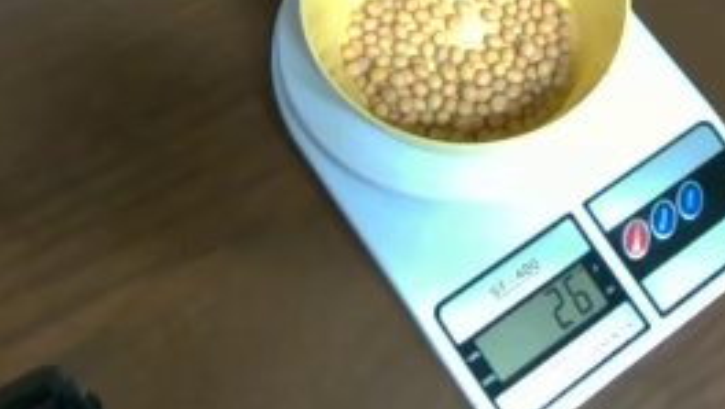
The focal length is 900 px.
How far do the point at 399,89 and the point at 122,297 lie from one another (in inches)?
5.41

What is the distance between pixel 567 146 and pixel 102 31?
0.21 meters

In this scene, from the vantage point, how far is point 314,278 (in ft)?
1.23

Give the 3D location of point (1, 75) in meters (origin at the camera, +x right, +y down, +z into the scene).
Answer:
(-0.151, -0.056, 0.410)

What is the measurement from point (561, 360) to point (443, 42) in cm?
13.2

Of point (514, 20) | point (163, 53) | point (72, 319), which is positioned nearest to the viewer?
point (514, 20)

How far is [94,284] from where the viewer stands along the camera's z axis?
380mm

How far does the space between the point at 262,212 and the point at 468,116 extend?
0.324 feet

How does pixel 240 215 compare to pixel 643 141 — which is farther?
pixel 240 215

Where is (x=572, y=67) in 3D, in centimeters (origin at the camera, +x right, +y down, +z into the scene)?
(8.3, -5.4, 34.4)

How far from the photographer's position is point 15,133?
40.2 centimetres

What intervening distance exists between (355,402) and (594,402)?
0.09m

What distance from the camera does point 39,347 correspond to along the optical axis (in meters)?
0.38

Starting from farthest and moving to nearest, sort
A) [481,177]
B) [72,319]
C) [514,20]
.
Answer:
[72,319] → [514,20] → [481,177]

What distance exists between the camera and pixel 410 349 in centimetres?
36.4

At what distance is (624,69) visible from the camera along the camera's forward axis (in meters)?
0.37

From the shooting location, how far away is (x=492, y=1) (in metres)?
0.35

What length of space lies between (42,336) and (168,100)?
10.5 cm

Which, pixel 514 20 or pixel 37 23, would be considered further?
pixel 37 23

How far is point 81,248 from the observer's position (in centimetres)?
38.5

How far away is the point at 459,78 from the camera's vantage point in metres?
0.34

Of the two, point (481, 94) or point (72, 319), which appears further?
point (72, 319)

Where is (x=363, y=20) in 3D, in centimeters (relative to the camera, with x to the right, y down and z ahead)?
(0.1, -7.3, 35.3)
